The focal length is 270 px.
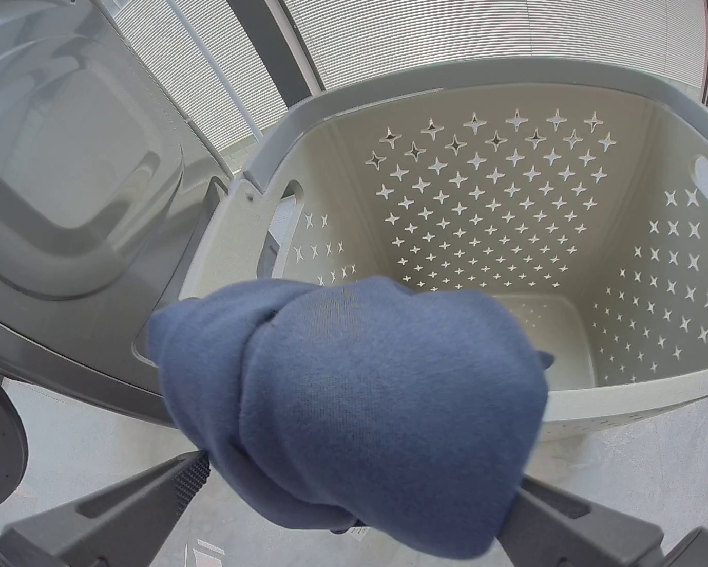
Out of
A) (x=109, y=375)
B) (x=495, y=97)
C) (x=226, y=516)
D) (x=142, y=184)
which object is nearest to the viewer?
(x=109, y=375)

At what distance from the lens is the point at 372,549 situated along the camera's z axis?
0.839 feet

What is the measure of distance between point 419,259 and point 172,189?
1.115 ft

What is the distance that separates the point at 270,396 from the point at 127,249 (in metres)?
0.262

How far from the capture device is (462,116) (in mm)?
219

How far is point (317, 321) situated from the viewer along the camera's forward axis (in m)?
0.073

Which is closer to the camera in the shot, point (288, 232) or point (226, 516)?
point (288, 232)

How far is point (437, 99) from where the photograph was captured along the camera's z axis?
0.211m

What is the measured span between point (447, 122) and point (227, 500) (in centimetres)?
61.9

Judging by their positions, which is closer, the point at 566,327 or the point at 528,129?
the point at 528,129

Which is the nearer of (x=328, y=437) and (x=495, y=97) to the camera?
(x=328, y=437)

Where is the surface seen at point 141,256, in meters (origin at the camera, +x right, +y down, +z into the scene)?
(-0.218, -0.035, 0.228)

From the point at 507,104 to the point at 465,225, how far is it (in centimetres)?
14.8

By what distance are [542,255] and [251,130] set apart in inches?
30.41

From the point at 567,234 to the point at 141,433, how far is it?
91.5cm

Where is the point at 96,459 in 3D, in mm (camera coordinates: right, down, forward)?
(-751, 496, 454)

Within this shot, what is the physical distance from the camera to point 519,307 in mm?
397

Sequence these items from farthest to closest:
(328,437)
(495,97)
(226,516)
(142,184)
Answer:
(226,516) > (142,184) > (495,97) > (328,437)

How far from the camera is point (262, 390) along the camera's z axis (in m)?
0.061

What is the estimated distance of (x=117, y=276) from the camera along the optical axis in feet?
0.647

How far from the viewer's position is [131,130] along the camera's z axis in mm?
224

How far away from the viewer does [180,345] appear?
0.074 metres

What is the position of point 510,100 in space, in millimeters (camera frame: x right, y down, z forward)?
(139, -164, 198)
